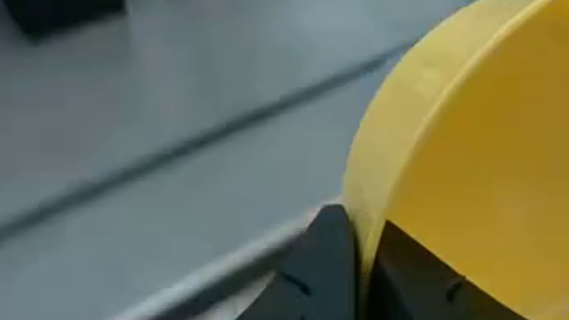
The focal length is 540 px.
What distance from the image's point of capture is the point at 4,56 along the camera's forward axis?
2.466m

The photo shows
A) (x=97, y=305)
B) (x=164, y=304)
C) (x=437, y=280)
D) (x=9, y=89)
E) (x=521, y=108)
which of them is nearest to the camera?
(x=437, y=280)

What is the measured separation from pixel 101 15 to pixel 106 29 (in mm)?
101

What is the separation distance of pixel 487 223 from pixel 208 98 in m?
2.073

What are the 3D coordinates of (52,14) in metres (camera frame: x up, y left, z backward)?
(0.667, 1.056, -2.495)

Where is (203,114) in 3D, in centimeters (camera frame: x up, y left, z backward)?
(17.5, 30.8, -209.5)

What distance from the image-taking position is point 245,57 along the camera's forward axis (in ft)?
7.689

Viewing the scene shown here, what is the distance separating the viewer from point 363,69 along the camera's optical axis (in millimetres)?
2240

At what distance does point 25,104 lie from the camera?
2212mm

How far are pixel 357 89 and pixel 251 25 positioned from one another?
682 mm

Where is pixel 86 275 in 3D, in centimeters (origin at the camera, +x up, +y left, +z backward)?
(-33.4, 57.4, -161.3)

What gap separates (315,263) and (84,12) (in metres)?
2.757

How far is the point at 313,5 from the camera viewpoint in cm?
262.6

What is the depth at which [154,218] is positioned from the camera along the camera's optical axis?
1.751 metres

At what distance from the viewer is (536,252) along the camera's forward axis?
15.0cm

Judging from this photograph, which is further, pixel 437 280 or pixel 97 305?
pixel 97 305

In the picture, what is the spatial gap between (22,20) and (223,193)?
1.382 m

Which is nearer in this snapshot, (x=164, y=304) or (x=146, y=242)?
(x=164, y=304)

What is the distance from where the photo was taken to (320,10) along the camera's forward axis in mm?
2597

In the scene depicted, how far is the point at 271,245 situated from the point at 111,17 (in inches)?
94.02

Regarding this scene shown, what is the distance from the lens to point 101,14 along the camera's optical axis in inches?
103.09

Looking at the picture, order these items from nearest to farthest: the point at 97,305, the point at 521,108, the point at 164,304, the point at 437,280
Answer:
the point at 437,280, the point at 521,108, the point at 164,304, the point at 97,305

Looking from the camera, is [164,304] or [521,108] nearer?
[521,108]
